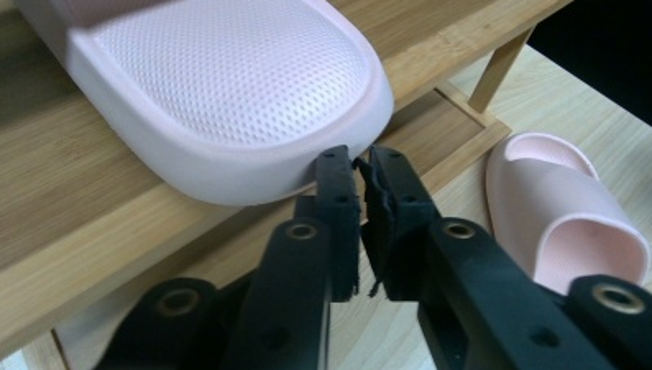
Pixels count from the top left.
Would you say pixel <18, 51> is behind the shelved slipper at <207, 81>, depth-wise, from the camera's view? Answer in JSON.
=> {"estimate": true}
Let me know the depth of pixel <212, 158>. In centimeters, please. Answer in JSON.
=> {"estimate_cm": 11.2}
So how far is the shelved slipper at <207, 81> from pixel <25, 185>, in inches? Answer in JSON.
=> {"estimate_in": 2.9}
